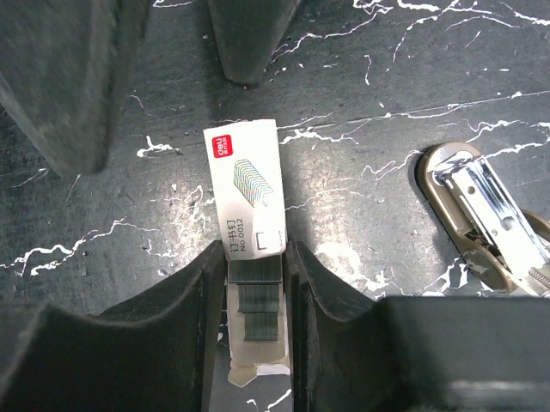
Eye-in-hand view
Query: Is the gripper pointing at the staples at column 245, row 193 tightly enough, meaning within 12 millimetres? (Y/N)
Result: N
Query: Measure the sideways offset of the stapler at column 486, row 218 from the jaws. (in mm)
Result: right: 94 millimetres
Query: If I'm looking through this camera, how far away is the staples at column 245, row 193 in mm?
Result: about 133 millimetres
